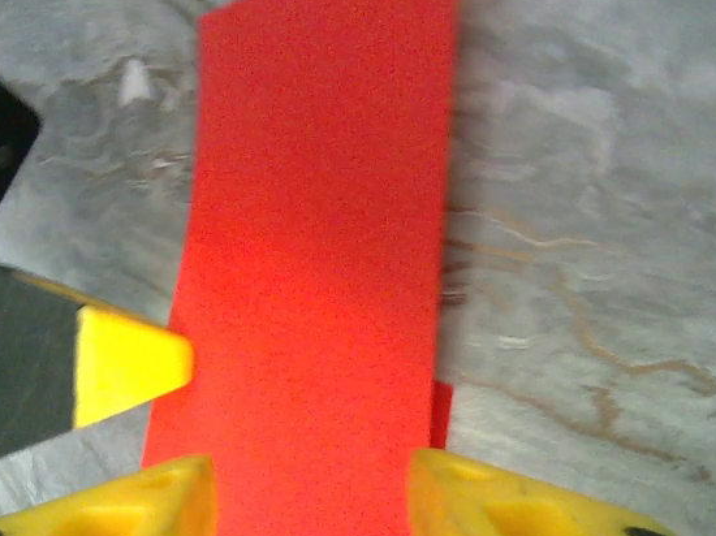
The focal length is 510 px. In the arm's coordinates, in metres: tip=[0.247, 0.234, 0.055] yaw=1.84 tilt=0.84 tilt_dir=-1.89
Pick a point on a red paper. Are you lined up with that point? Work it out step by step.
Red paper: pixel (307, 295)
Spot straight below the gripper: (421, 428)
Offset right in the image ≈ -0.036 m
Offset up in the image ≈ 0.032 m
Image right, in the arm's axes = (cos(yaw), sin(yaw)) = (cos(1.84), sin(1.84)) = (-0.266, 0.964)
Image up, in the arm's axes = (-sin(yaw), cos(yaw)) = (-0.964, -0.266)
Move = offset right × image right + offset up × image up = -0.036 × (-0.266, 0.964) + 0.032 × (-0.964, -0.266) = (-0.021, -0.043) m
New position = tip + move = (0.247, 0.234) + (-0.021, -0.043) = (0.226, 0.191) m
Distance to move = √((-0.021)² + (-0.043)²) = 0.048 m
Lined up (within 0.02 m)? 0.048 ≥ 0.02, so no
